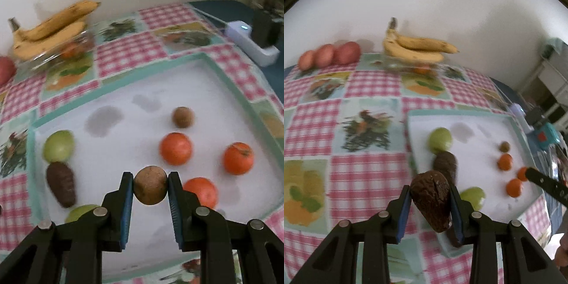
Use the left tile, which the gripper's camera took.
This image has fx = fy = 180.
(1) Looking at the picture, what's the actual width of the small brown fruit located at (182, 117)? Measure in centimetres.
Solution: ~2.7 centimetres
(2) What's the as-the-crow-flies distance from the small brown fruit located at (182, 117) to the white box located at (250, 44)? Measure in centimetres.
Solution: ~21.0 centimetres
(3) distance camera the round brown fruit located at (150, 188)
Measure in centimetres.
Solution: ~11.1 centimetres
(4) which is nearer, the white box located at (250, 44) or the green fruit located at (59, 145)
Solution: the green fruit
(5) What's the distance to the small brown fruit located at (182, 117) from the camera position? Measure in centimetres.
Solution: ~21.1 centimetres
